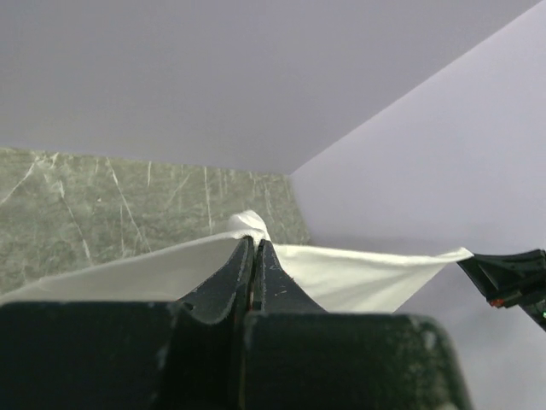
Can you tell how far the spot at (191,110) is from the camera (inches)? Just the number.
24.6
Which one is closer to the lens, the spot at (472,38) or the spot at (135,117), in this image?
spot at (135,117)
which of the spot at (516,214) and the spot at (258,203) does the camera see from farther away
spot at (258,203)
The spot at (135,117) to the spot at (191,110), how far (inches)? Just the number.
4.0
Can you tell me whether the spot at (520,178) or the spot at (142,307) is closer to the camera?
spot at (142,307)
Kindly provide the distance between the spot at (142,307) and the spot at (520,178). Measure in inches. Just the number.
34.9
